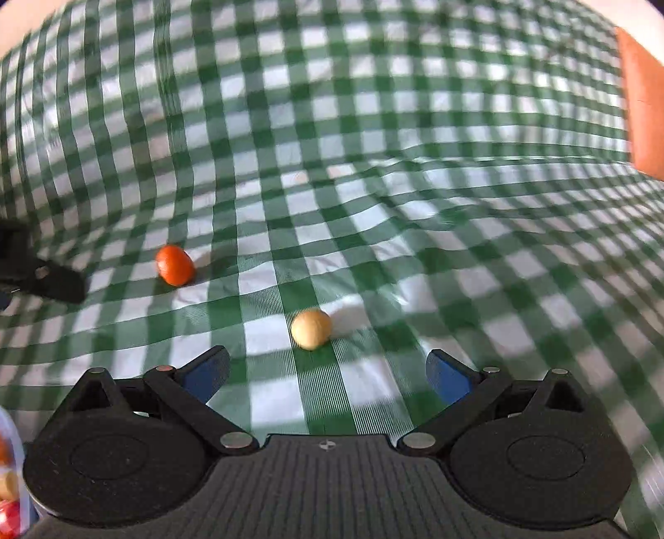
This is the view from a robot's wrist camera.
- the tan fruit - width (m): 0.028
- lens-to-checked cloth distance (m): 0.319
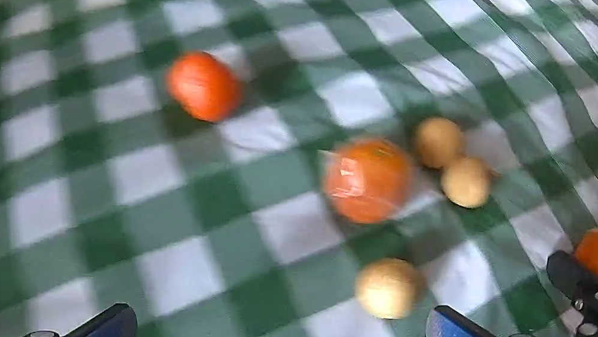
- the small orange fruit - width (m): 0.040
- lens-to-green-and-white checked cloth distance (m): 0.203
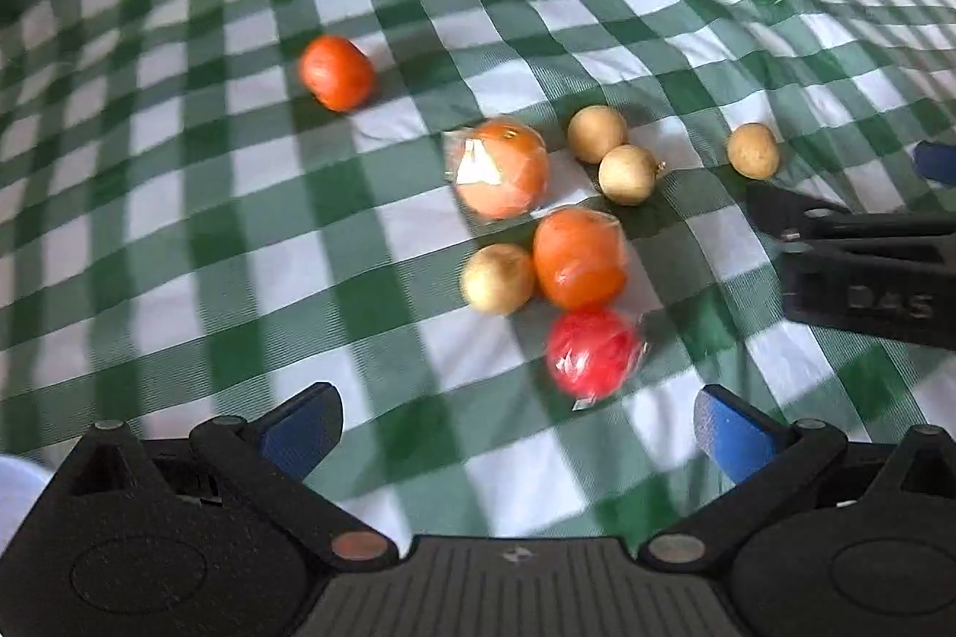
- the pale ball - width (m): 0.027
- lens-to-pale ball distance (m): 0.188
